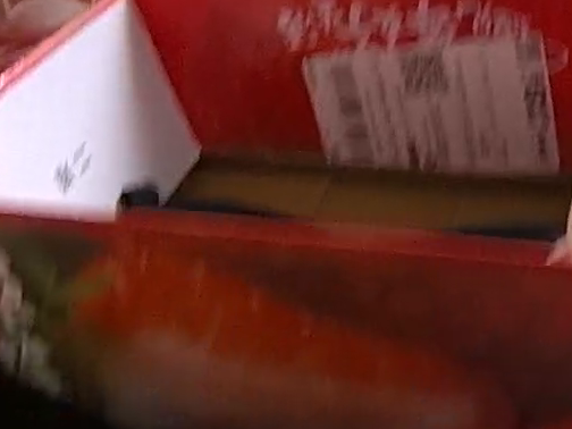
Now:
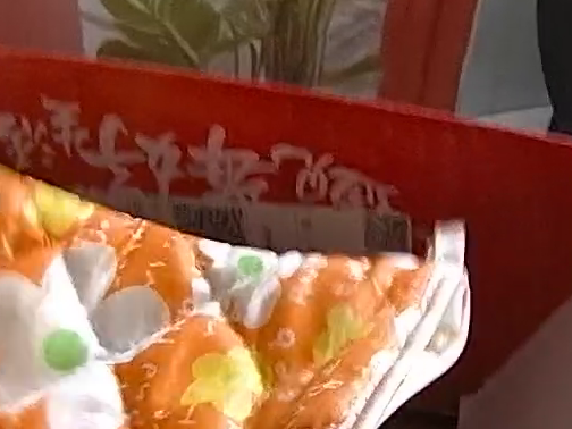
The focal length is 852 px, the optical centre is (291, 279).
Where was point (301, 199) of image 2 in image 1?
[480, 37]
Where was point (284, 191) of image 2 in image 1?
[469, 33]
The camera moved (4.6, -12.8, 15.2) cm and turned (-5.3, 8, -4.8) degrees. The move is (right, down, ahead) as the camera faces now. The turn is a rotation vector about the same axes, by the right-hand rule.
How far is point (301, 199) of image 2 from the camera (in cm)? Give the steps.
Match in image 1: (480, 37)
Lens distortion: too large to triangulate
Depth by eye ≈ 25.0 cm
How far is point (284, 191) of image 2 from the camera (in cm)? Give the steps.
Match in image 1: (469, 33)
Lens distortion: too large to triangulate
Depth by eye ≈ 25.0 cm
